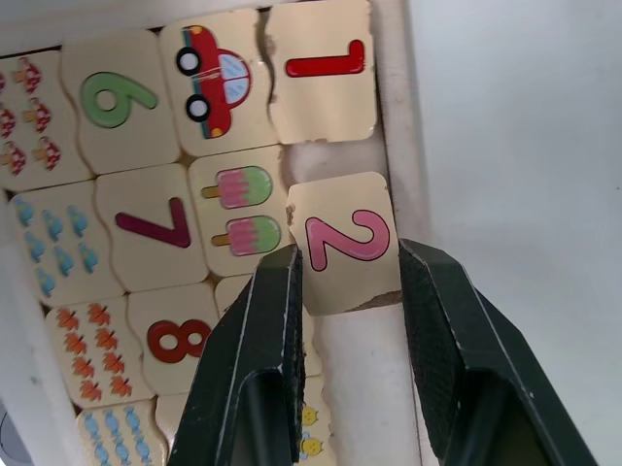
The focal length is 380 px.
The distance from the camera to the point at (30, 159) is 109 millimetres.
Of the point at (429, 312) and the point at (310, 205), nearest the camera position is the point at (429, 312).
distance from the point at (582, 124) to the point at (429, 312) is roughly 78 millimetres
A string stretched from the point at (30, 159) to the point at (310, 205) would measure 83 millimetres.
